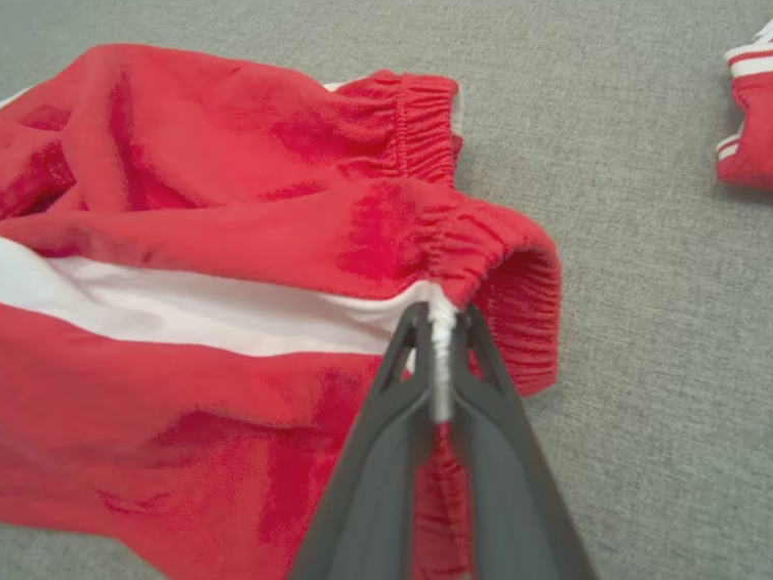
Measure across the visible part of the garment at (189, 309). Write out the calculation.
Real size ≈ 16.0 cm
Opposite edges: (105, 534), (280, 70)
Apparent size = √((280 - 105)² + (534 - 70)²) = 496 px
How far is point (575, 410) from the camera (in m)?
0.139
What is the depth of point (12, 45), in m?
0.319
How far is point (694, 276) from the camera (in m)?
0.151
